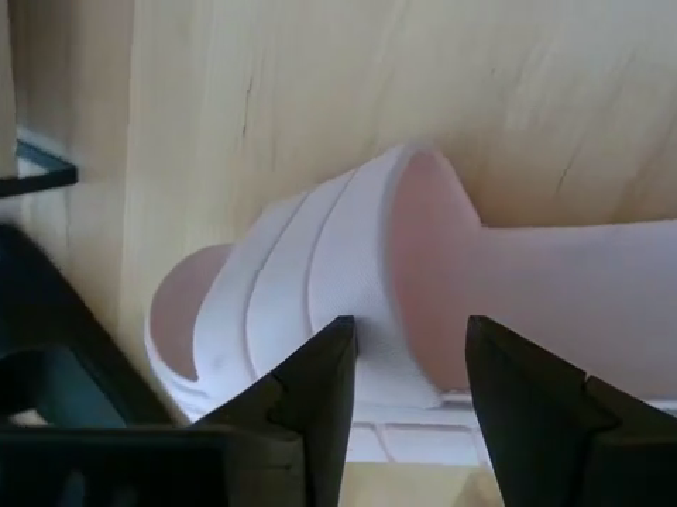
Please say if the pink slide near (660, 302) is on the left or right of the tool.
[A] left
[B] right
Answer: B
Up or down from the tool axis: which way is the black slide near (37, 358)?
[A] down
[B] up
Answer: A
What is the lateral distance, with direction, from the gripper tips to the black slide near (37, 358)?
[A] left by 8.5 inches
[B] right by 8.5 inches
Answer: A
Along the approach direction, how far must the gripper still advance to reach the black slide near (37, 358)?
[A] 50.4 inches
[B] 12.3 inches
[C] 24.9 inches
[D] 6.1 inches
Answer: D
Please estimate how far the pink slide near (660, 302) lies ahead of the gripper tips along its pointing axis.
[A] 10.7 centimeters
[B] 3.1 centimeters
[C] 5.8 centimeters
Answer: B
